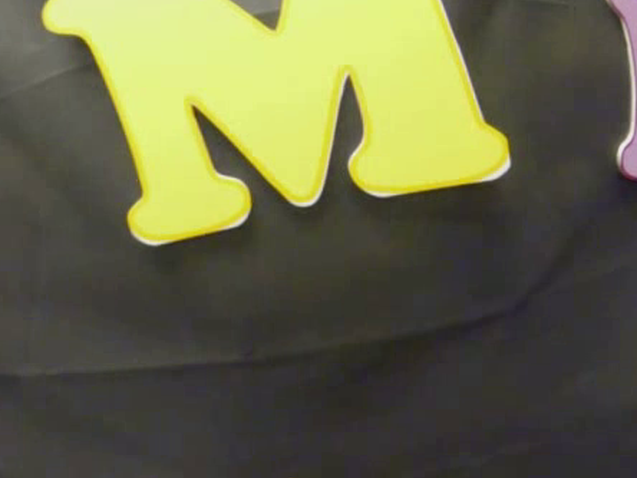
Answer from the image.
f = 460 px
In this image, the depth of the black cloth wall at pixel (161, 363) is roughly 48.2 centimeters.
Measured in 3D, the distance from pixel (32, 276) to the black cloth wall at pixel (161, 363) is 18.8 centimeters.
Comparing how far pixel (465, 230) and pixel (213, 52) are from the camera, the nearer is pixel (213, 52).
